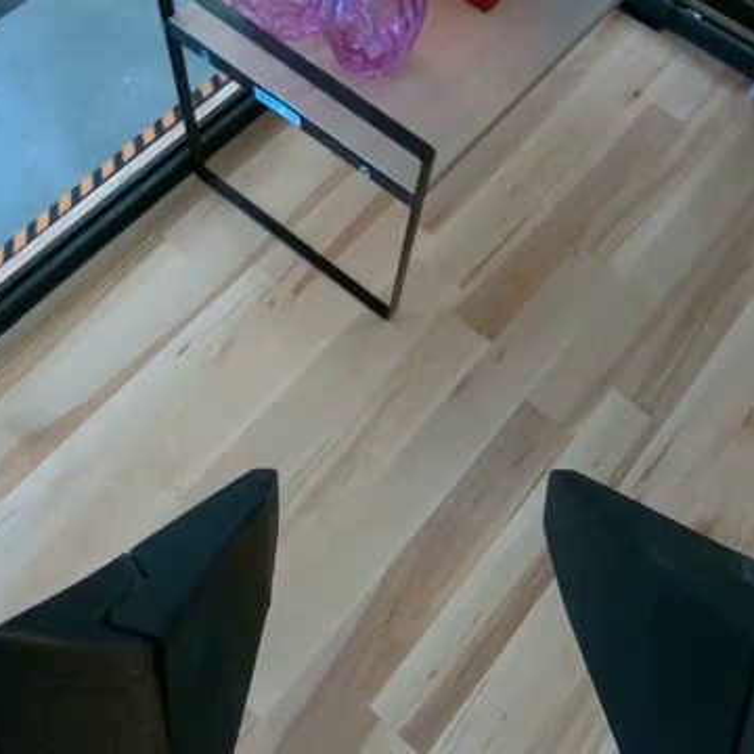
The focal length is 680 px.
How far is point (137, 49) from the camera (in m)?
1.714
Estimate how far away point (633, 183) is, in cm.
57.1
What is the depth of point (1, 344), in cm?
48.9
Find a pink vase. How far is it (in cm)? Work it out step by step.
Location: (363, 32)
Edge pixels: (327, 38), (415, 38)
Size in pixels = 415 - 327 = 88 px
Physical size ≈ 5.1 cm
Depth = focal length * physical size / size in pixels = 680 * 5.1 / 88 = 39.4 cm
